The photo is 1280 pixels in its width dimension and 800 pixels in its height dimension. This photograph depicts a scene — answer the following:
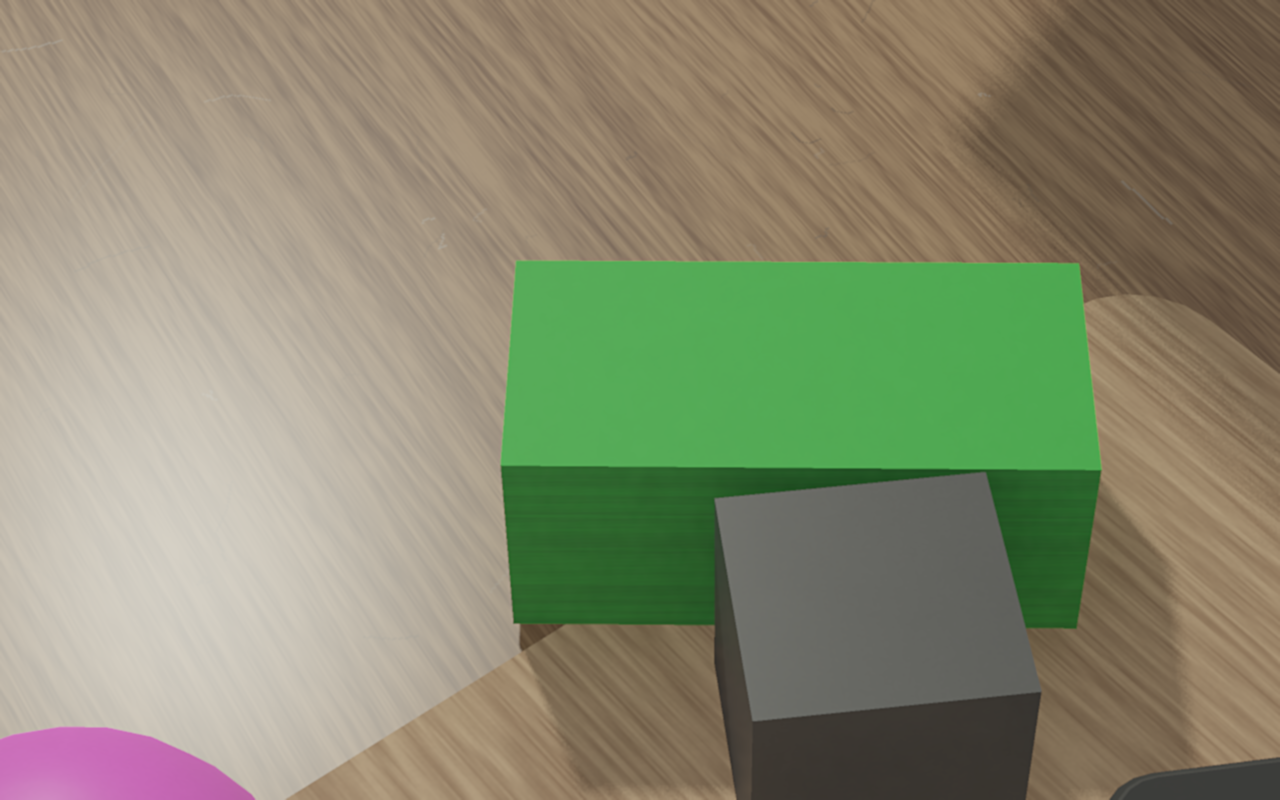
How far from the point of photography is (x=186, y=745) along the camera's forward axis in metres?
0.442

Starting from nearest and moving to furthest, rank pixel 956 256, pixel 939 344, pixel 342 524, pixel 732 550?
pixel 732 550 → pixel 939 344 → pixel 342 524 → pixel 956 256

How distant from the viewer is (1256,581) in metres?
0.457

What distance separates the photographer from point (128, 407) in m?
0.490

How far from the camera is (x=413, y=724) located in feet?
1.446

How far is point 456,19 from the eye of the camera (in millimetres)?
558

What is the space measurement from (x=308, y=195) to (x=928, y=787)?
0.595 feet

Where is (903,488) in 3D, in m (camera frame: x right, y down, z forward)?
(0.039, 0.013, 0.418)

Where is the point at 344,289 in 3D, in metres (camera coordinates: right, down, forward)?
(-0.053, -0.020, 0.508)

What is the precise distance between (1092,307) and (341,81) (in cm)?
15.1

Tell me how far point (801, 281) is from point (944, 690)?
8.3cm

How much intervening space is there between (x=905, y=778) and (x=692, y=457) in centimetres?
5.8

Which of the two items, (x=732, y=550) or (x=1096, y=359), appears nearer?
(x=732, y=550)

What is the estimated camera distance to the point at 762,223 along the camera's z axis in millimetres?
518

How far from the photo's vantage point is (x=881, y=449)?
0.426m

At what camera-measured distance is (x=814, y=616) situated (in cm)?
40.3

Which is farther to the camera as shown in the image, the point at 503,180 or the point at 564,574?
the point at 503,180

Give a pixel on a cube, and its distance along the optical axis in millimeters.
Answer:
[872, 644], 399 millimeters
